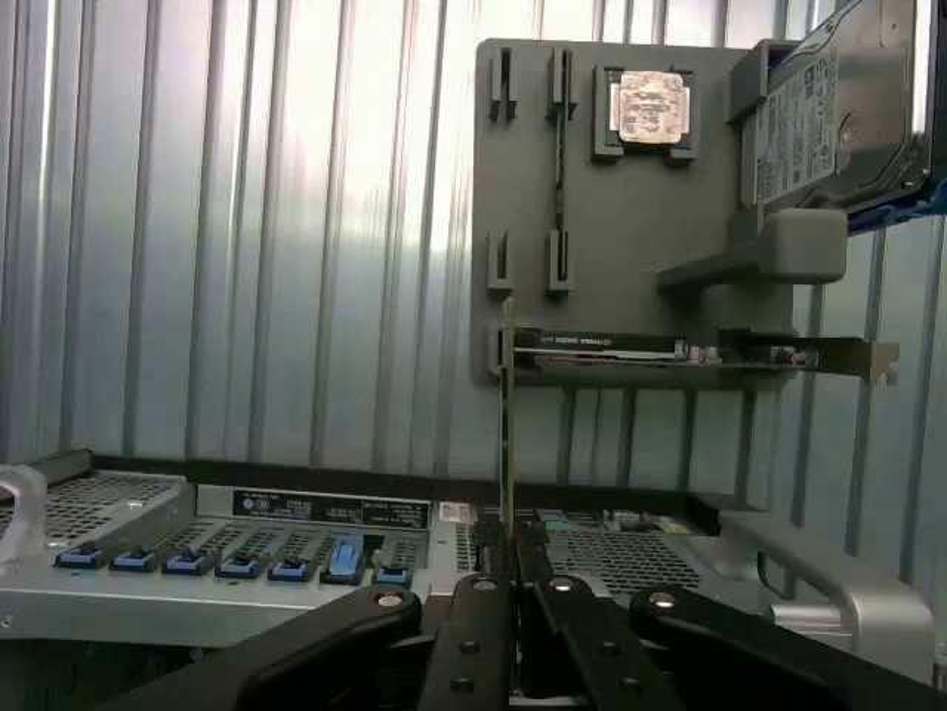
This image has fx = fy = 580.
Q1. For a two-finger grasp, how wide is the silver CPU chip at column 648, row 99, in millimetres? No need to be exact. Just the number.
A1. 47

Q2. what is distance of the silver CPU chip at column 648, row 99 to the camera
[millimetres] No need to be exact. Just the number.
A2. 347

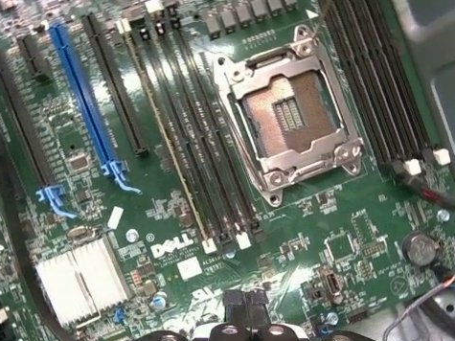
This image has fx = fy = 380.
Q3. For a two-finger grasp, how wide is the white heatsink, in millimetres? No need to be exact. Just the number.
A3. 45

Q4. what is distance of the CPU socket to the camera
[millimetres] No need to be exact. Just the number.
A4. 244

